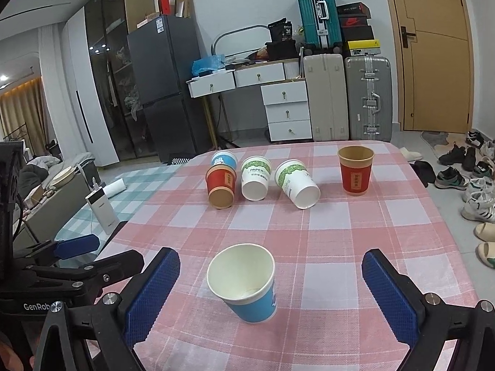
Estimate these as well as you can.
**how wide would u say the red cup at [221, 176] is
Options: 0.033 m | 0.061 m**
0.061 m

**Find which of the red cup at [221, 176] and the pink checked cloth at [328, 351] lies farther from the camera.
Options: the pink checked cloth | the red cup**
the red cup

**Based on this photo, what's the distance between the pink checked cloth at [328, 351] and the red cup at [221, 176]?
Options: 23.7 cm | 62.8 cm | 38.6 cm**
38.6 cm

